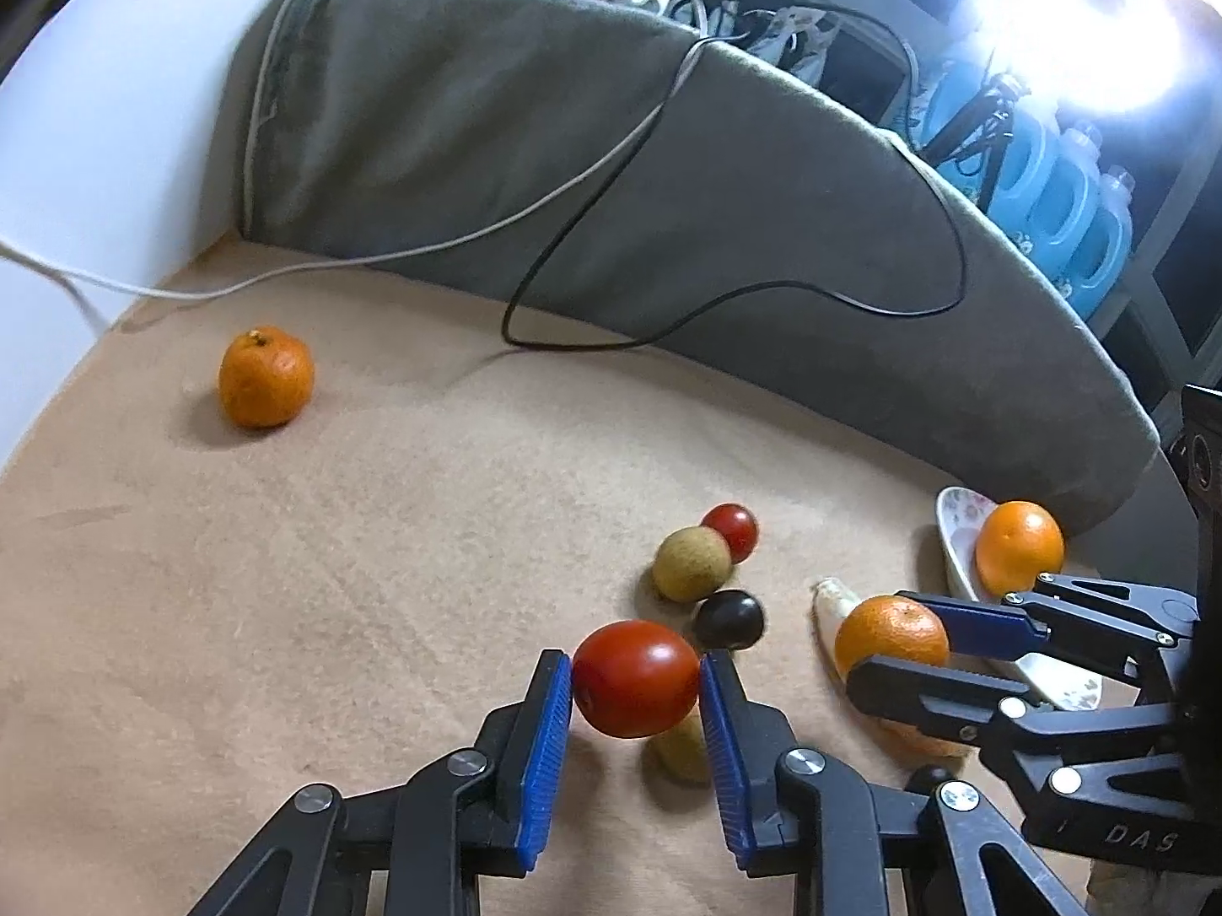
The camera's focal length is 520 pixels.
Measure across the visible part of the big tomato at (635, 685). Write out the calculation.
True size ≈ 3.0 cm
Opposite edges: (635, 619), (635, 739)
Size in the image = 739 − 619 = 120 px
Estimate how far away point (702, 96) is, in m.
0.20
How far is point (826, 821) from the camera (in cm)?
6.3
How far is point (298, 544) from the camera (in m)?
0.14
